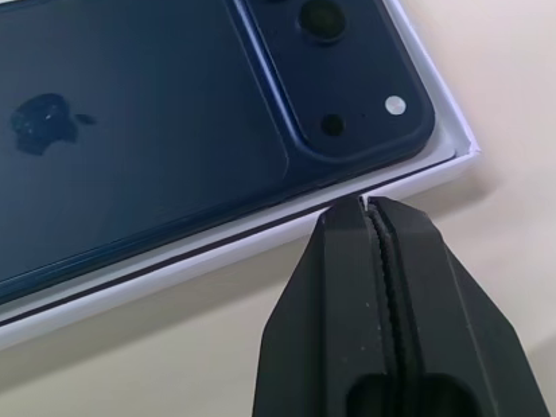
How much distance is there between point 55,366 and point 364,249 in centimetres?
9.6

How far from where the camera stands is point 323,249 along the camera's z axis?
7.4cm

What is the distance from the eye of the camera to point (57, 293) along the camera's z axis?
0.126 m

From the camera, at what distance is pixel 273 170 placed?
0.139 metres

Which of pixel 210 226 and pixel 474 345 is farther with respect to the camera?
pixel 210 226

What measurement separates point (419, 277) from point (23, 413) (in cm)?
10.9

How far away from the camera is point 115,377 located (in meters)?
0.136

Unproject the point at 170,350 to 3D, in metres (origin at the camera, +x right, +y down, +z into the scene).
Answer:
(-0.027, 0.036, 0.138)

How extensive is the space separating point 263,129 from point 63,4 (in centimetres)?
6.7

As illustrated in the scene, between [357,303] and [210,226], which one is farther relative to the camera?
[210,226]

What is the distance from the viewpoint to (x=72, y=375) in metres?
0.136

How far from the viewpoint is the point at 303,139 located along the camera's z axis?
0.469 feet

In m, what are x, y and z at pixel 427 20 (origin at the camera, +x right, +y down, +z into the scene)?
(0.054, -0.068, 0.184)

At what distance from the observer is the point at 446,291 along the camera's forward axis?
0.220ft

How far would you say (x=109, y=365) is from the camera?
137 millimetres

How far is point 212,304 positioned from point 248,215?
0.026m

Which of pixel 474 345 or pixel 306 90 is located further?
pixel 306 90

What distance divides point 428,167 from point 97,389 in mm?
106

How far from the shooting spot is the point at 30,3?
149 mm

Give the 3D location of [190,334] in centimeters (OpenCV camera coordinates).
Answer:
(-2.2, 3.2, 14.0)
